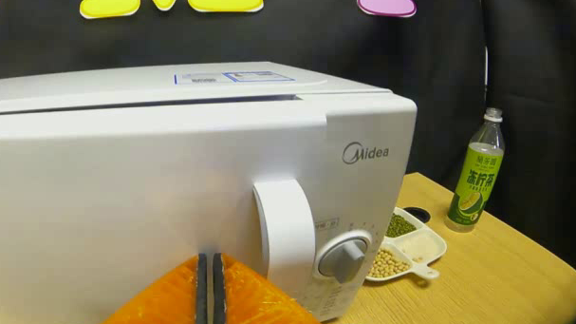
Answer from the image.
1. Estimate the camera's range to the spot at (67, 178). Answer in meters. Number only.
0.102
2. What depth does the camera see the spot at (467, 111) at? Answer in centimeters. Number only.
73.4
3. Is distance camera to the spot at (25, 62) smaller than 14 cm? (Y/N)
N
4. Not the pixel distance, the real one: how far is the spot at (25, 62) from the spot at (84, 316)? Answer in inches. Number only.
19.2
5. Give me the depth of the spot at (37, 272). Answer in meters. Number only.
0.114
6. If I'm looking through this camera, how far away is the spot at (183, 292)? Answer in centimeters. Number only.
10.7
